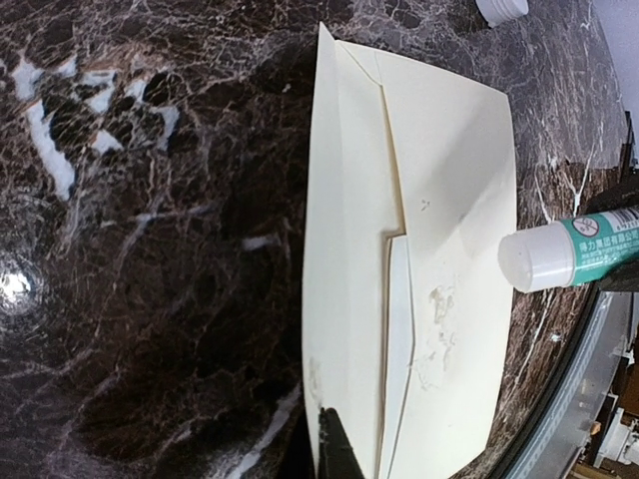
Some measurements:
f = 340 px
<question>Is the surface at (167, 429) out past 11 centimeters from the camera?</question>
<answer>no</answer>
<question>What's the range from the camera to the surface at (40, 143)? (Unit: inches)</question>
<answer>2.5 inches from the camera.</answer>
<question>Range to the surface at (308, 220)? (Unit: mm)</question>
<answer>It's roughly 101 millimeters from the lens.</answer>
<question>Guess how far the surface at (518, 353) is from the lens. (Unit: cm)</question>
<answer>Around 18.7 centimeters.</answer>
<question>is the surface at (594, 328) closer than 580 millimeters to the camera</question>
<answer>yes</answer>
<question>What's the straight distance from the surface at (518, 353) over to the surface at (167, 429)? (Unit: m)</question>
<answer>Around 0.206 meters, point to point.</answer>
